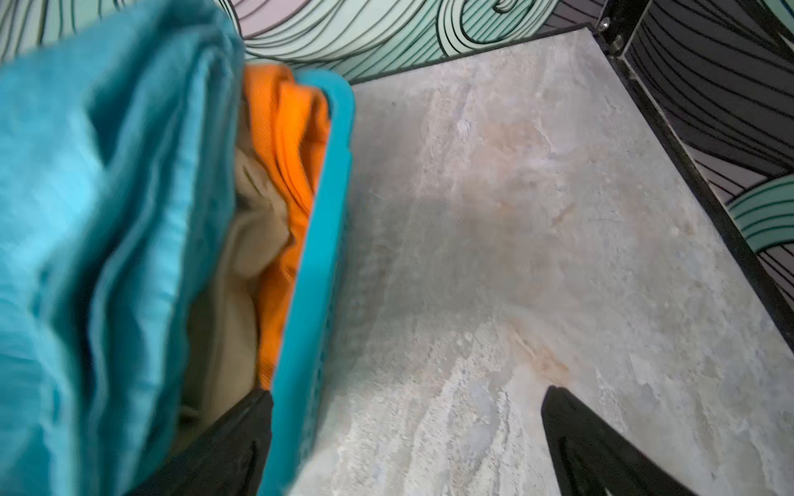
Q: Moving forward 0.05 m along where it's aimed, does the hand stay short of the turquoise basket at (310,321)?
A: No
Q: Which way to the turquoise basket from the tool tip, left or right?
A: Left
